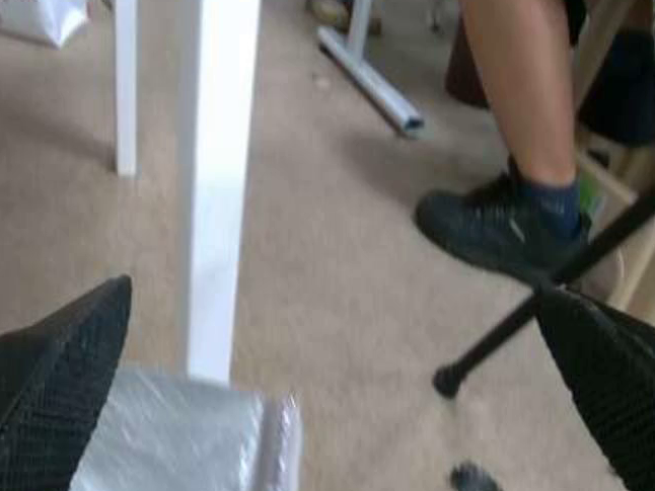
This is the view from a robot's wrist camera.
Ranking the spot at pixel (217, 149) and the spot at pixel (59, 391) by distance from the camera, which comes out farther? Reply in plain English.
Farther: the spot at pixel (217, 149)
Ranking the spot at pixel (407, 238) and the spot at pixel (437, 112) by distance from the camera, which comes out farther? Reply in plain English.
Farther: the spot at pixel (437, 112)
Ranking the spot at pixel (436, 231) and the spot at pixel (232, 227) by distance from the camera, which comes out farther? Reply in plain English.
Farther: the spot at pixel (436, 231)
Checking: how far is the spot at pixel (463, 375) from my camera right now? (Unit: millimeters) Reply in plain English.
That's 551 mm.
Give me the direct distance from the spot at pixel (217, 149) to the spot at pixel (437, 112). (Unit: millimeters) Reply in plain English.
That's roughly 1141 mm.
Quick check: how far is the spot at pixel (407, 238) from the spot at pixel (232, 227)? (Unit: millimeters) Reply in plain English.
Looks like 602 mm.
